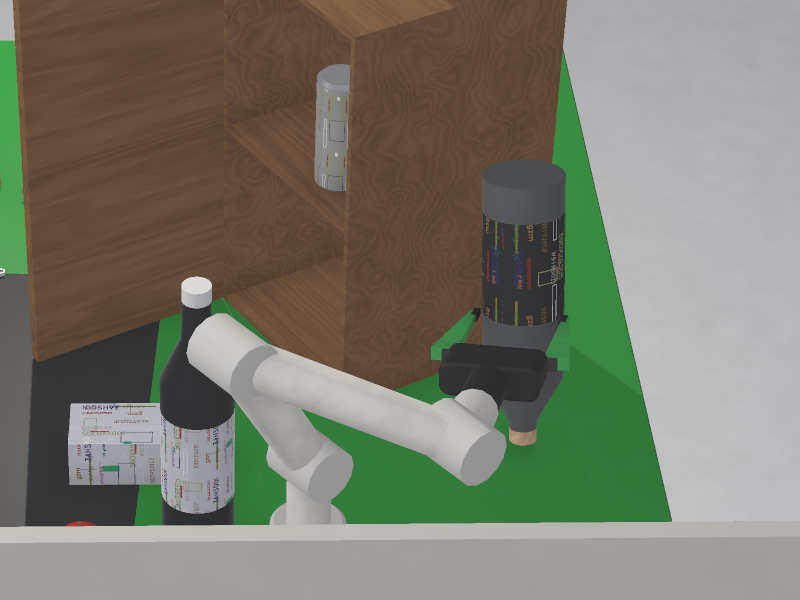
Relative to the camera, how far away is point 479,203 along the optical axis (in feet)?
8.842

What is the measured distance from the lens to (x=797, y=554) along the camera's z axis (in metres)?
2.051

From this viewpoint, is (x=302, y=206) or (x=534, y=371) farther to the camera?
(x=302, y=206)

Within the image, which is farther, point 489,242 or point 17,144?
point 17,144

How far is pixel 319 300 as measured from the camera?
2896 mm

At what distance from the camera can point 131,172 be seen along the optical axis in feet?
8.914

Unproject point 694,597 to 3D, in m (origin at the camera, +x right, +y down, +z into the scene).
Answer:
(0.249, 0.252, 2.072)

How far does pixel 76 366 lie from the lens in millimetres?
2783

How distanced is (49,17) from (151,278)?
39.0 centimetres

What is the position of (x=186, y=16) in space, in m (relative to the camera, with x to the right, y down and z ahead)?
(-0.231, -0.307, 2.649)

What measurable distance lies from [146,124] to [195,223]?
0.164 metres

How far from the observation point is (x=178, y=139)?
107.57 inches

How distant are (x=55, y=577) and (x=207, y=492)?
50.2cm

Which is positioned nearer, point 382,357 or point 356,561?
point 356,561

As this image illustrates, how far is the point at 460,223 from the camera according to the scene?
269.3cm

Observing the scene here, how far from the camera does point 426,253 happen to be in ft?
8.813

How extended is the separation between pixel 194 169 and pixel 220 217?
8.4cm
